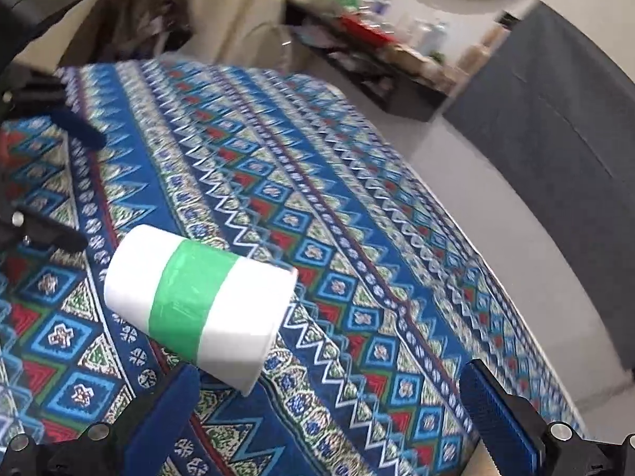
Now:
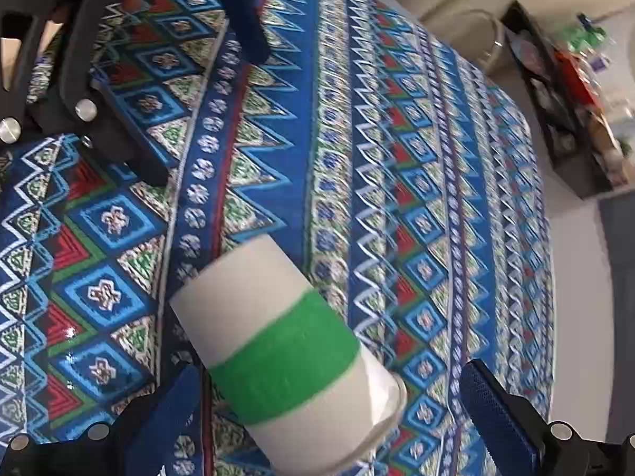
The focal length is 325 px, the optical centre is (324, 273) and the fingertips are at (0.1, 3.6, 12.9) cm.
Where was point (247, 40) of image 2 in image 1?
[83, 135]
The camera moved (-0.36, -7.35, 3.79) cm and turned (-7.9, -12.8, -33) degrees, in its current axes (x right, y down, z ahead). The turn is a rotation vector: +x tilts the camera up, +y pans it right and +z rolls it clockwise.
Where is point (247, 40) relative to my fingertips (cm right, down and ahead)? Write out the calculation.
Same point in image 1: (83, 135)
Lens distortion: too large to triangulate
Estimated depth ≈ 14.7 cm
Right of the camera ≈ -4.4 cm
Down from the camera ≈ -13.4 cm
Offset = (right, down, depth) - fingertips = (-4.4, -13.4, 14.7) - (0.1, 3.6, 12.9) = (-4.5, -17.0, 1.8) cm
Between the fingers? no
